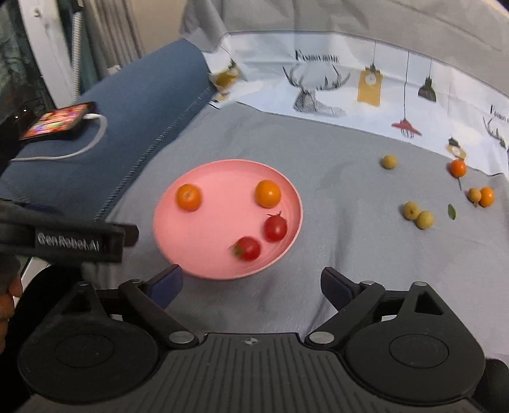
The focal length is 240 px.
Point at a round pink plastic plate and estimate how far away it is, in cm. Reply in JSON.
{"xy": [222, 171], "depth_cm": 37.6}
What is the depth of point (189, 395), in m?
0.037
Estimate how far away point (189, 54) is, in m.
0.478
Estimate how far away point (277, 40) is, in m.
0.506
